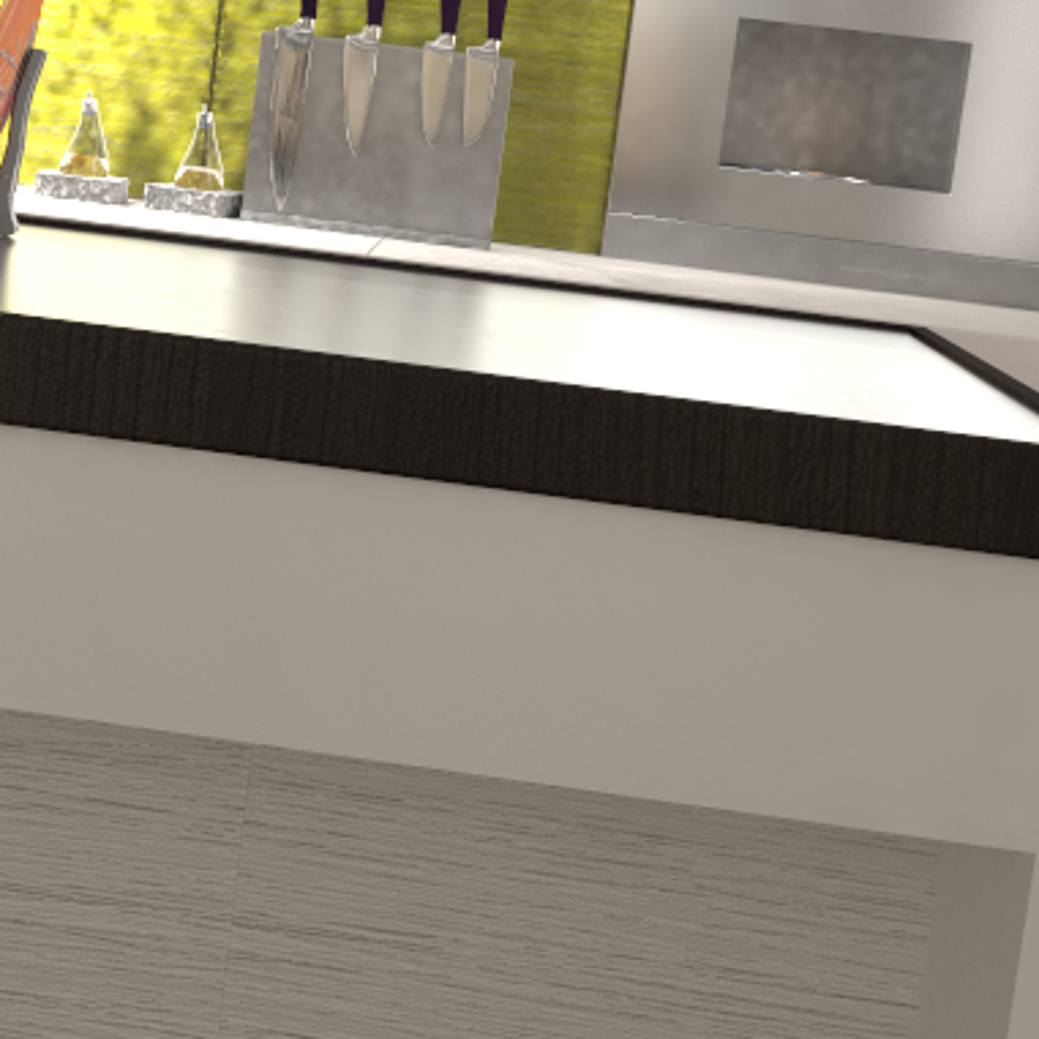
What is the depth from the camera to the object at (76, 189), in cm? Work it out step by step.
Edge pixels: (34, 182), (128, 192)
True size parallel to the image plane ≈ 11.3 cm
Size in pixels = sqrt((128 - 34)^2 + (192 - 182)^2) = 95 px
Focal length ≈ 2420 px
Distance = focal length * true size / size in pixels = 2420 * 11.3 / 95 = 287.9 cm
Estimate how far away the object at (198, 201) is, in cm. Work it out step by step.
Edge pixels: (143, 194), (241, 205)
True size parallel to the image plane ≈ 11.8 cm
Size in pixels = sqrt((241 - 143)^2 + (205 - 194)^2) = 99 px
Distance = focal length * true size / size in pixels = 2420 * 11.8 / 99 = 288.4 cm
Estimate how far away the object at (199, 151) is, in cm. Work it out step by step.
Edge pixels: (209, 106), (198, 190)
True size parallel to the image plane ≈ 10.1 cm
Size in pixels = sqrt((209 - 198)^2 + (190 - 106)^2) = 85 px
Distance = focal length * true size / size in pixels = 2420 * 10.1 / 85 = 287.6 cm
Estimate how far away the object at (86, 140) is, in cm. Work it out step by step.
Edge pixels: (88, 94), (88, 178)
True size parallel to the image plane ≈ 9.9 cm
Size in pixels = 178 - 94 = 84 px
Distance = focal length * true size / size in pixels = 2420 * 9.9 / 84 = 285.2 cm
